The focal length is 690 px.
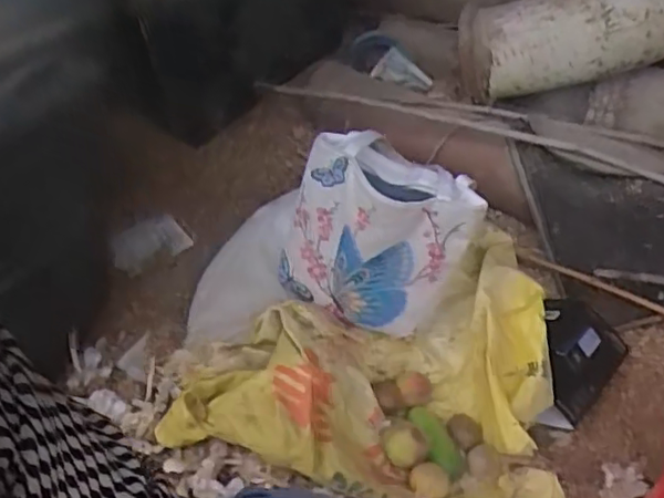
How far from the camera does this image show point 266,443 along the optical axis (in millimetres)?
761

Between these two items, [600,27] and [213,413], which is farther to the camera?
[600,27]

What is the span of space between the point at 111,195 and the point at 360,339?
1.508 ft

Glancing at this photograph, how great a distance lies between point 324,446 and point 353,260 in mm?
243

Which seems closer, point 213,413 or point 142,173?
point 213,413

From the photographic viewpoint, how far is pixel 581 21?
3.962 ft

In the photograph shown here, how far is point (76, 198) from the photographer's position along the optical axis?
1.053 m

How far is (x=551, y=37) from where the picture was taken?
1238 millimetres

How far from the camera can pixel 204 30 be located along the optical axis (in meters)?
1.076

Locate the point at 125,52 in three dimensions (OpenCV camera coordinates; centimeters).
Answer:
(-33.8, -32.2, 112.7)

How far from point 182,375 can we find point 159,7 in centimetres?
56.3

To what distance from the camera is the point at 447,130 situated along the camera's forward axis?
119.7 centimetres

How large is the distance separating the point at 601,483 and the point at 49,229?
865mm

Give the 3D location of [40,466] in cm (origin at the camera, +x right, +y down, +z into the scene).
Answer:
(-11.7, 8.7, 27.6)

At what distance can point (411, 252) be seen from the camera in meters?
0.872

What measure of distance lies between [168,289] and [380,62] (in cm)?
57.0

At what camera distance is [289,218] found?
3.078 ft

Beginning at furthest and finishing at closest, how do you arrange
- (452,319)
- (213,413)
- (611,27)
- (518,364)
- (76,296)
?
(611,27) > (76,296) > (452,319) > (518,364) > (213,413)

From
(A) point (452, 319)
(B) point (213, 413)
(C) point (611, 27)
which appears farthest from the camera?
(C) point (611, 27)

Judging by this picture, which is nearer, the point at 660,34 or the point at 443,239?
the point at 443,239

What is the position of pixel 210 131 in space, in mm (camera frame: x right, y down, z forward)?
(-212, -207, 1207)

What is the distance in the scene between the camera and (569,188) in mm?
1193

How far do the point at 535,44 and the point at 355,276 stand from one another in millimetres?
624
